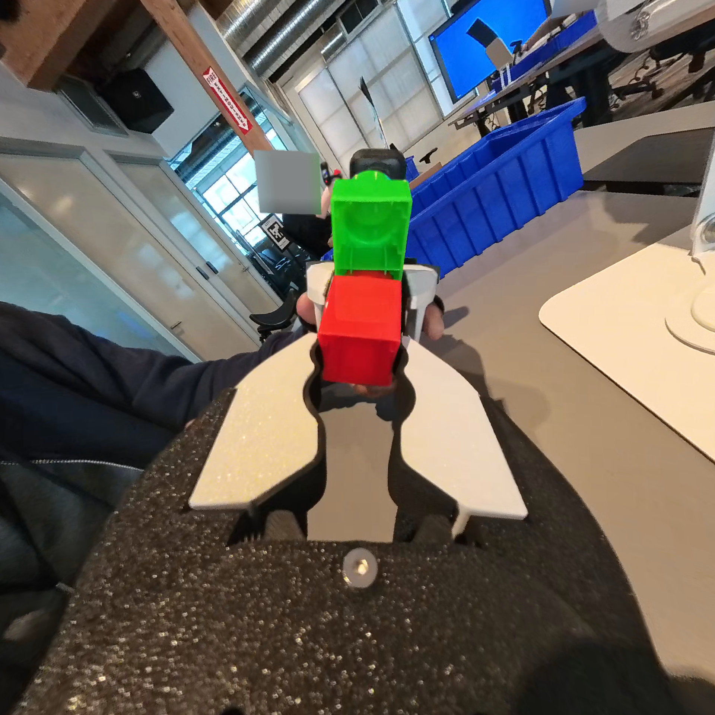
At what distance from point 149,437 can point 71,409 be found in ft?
0.256

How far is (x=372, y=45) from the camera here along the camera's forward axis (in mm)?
4985

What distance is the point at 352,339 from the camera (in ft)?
0.384

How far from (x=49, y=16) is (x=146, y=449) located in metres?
3.658

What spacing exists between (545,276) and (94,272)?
8.937 feet

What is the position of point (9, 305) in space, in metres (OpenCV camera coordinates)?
(-0.386, -0.058, 0.333)

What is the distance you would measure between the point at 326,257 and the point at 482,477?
0.671 m

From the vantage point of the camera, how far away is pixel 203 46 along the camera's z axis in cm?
226.3

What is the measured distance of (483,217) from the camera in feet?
1.405

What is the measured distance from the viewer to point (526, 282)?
32.9cm

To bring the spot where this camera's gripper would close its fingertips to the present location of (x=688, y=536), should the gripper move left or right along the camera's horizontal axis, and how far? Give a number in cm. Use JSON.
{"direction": "right", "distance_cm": 13.9}

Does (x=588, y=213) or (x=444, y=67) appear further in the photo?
(x=444, y=67)

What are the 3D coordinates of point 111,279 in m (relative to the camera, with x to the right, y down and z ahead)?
(-1.742, -0.549, 2.121)

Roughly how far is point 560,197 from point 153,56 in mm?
4700

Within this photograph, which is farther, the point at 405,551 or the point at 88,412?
the point at 88,412

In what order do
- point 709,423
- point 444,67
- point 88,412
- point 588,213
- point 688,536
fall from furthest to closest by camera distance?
1. point 444,67
2. point 588,213
3. point 88,412
4. point 709,423
5. point 688,536

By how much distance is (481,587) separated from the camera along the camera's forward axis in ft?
0.158

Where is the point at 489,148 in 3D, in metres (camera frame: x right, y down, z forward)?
(0.259, -0.411, 0.589)

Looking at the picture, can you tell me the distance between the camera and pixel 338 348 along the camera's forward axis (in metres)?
0.121

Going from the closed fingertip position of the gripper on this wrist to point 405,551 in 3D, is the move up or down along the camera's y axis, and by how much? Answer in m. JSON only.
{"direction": "down", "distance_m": 0.042}

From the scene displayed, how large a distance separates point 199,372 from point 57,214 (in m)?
2.781

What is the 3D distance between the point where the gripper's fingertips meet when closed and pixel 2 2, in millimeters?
4011

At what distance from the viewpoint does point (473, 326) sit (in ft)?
1.069

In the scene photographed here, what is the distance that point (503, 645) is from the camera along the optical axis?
0.042 m

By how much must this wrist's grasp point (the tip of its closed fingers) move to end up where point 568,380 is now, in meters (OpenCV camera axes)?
(0.149, 0.024, 0.068)

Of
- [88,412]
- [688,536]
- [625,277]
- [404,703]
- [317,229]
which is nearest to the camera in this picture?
[404,703]

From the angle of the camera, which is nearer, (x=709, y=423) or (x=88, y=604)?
(x=88, y=604)
